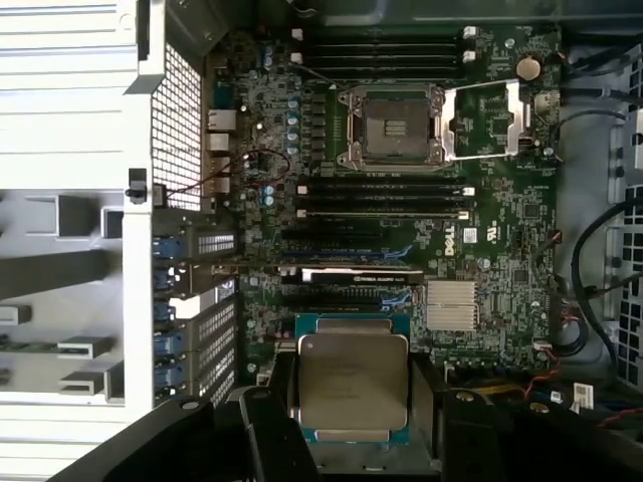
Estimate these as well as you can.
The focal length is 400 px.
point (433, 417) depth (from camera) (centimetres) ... 11.8
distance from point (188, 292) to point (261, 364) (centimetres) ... 13.9
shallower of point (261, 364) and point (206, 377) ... point (206, 377)
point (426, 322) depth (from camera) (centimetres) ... 36.1
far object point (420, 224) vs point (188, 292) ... point (420, 224)
